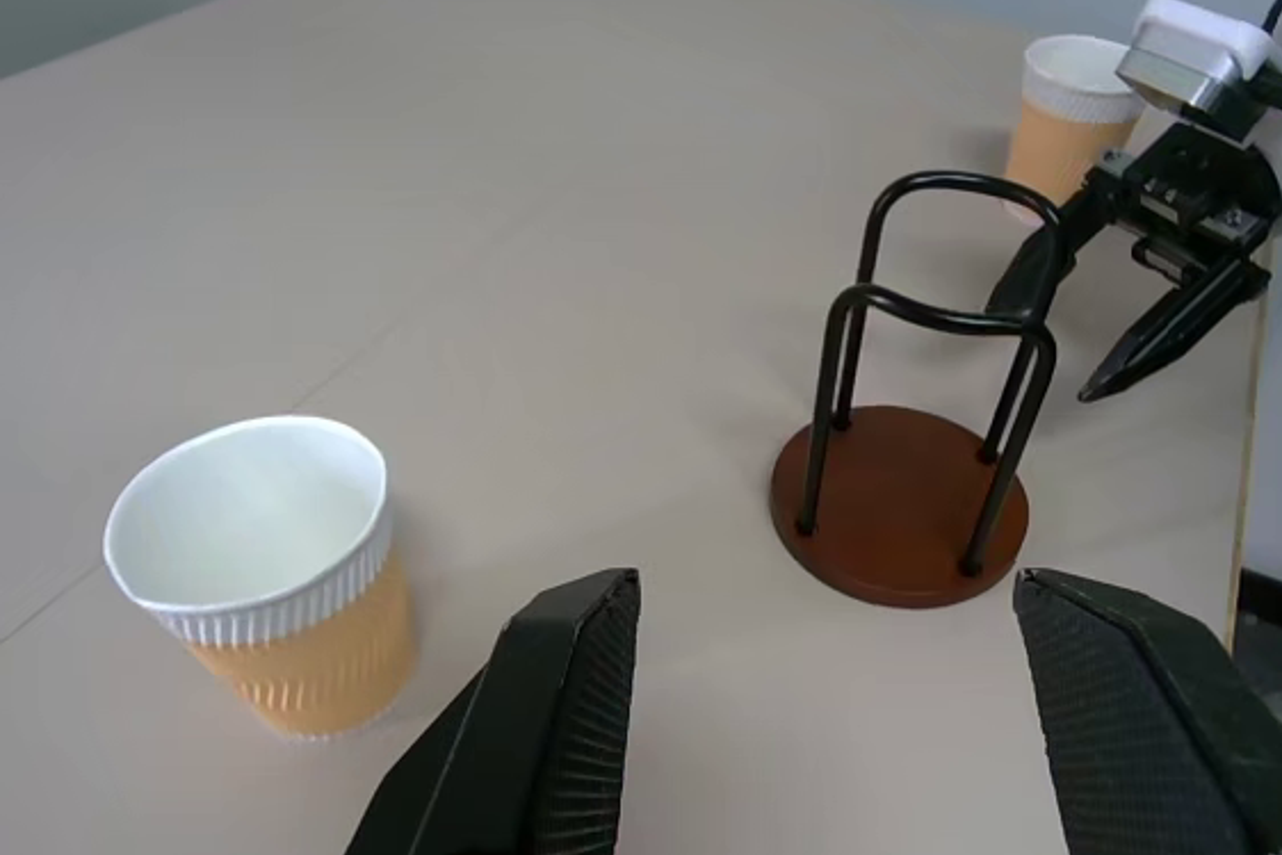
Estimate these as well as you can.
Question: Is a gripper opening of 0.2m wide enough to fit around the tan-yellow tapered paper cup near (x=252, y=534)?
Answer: yes

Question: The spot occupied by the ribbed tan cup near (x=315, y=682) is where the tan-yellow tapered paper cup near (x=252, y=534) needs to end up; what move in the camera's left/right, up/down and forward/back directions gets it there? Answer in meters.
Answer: 0.03m to the right; 0.05m down; 0.01m back

